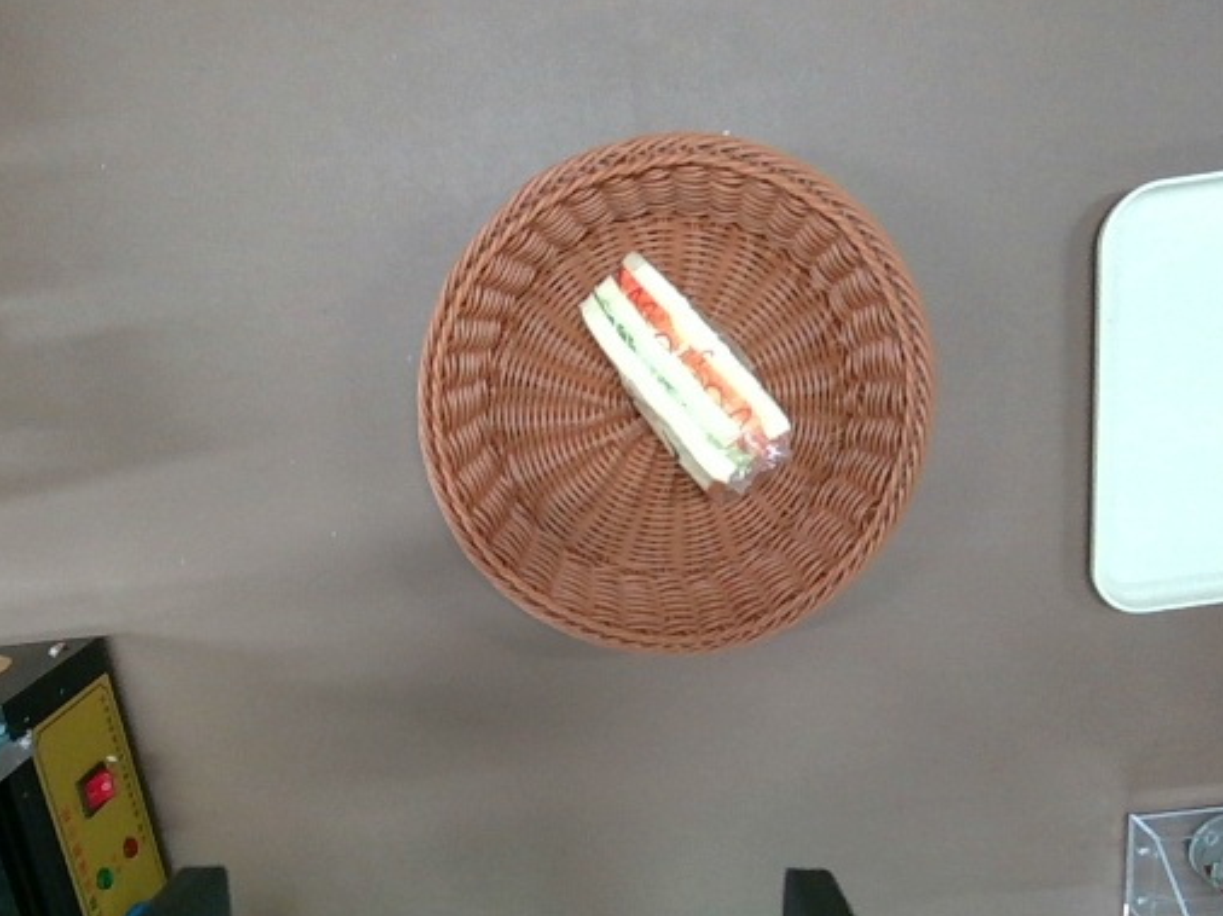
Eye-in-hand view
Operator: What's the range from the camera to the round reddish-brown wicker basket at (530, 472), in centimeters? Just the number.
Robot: 58.7
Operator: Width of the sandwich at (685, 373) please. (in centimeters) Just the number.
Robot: 5.6
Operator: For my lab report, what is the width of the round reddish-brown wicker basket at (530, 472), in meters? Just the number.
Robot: 0.288
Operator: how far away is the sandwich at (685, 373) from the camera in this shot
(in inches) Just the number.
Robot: 19.2
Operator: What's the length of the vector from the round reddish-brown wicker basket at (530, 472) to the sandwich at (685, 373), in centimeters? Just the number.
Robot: 13.7
